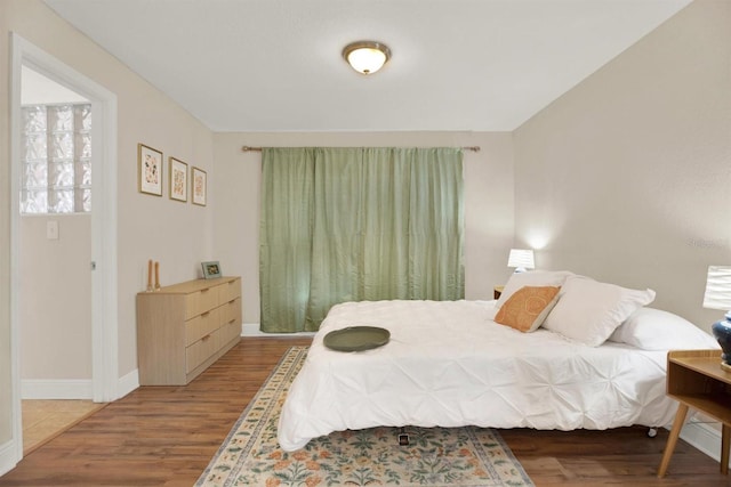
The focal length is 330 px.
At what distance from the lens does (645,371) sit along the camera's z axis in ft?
5.83

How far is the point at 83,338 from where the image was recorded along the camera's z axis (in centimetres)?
252

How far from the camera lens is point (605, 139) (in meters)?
2.53

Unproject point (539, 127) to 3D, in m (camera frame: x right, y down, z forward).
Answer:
(1.81, -1.21, 3.47)

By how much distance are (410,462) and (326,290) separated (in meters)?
2.43

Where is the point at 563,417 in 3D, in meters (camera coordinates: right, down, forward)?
(1.05, 0.92, 1.76)

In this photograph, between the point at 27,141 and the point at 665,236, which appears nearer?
the point at 665,236

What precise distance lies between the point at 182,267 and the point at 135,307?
75 cm

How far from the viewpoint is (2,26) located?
170 centimetres

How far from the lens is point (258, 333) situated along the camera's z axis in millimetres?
4078

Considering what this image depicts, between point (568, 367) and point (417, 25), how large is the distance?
219cm

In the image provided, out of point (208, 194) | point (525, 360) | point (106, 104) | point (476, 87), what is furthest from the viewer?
point (208, 194)

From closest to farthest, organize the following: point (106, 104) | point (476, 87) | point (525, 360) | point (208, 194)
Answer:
point (525, 360), point (106, 104), point (476, 87), point (208, 194)

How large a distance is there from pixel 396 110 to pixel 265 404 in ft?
9.52

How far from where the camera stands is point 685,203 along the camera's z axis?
1.94m

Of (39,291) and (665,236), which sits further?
(39,291)

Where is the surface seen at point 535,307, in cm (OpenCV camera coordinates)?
(114, 43, 225)

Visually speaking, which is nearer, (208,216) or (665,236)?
(665,236)

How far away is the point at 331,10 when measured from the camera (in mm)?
1967

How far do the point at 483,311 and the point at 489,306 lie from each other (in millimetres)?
231

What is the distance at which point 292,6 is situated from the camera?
1.93m

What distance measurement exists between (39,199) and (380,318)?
2.84m

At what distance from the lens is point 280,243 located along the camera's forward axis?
4.04 meters
